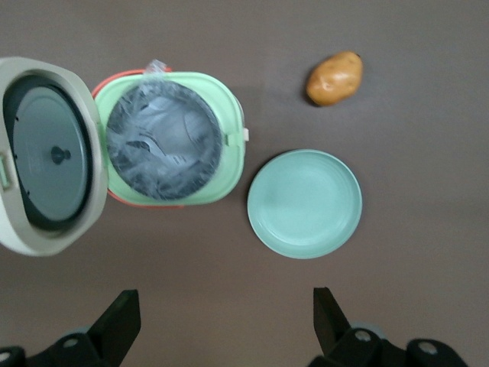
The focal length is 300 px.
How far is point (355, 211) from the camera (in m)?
0.52
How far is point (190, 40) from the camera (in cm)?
48.5
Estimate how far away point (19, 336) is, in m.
0.64
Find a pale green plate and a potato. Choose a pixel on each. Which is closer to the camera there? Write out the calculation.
Pale green plate: at (304, 196), depth: about 53.1 cm
Potato: at (335, 79), depth: about 43.4 cm
Compare the depths: 43.4 < 53.1
Closer to the camera: potato
